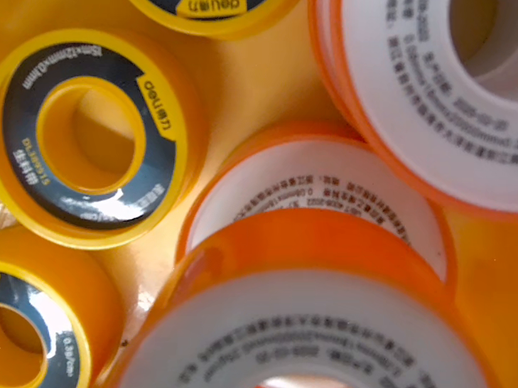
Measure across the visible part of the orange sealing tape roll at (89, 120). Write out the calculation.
Actual size ≈ 5.5 cm
Opposite edges: (93, 30), (93, 248)
Size in the image = 248 - 30 = 218 px
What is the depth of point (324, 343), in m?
0.09
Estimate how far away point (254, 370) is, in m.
0.09
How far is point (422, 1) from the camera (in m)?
0.09
